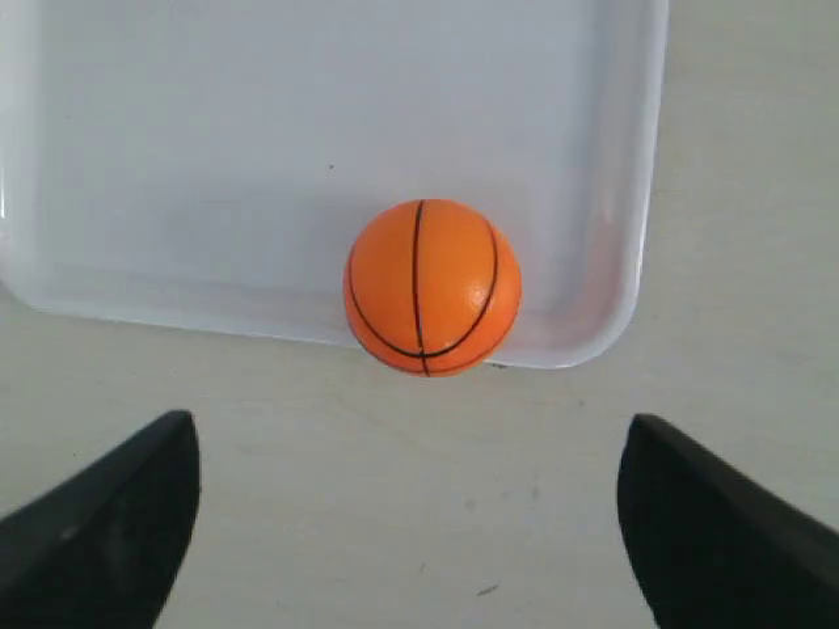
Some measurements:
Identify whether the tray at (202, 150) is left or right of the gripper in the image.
Left
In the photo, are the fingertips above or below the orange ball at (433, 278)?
Below
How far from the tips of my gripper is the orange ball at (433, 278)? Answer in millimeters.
81 millimeters
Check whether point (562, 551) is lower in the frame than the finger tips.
Yes
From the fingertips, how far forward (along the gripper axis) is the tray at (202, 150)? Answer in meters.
0.168 meters
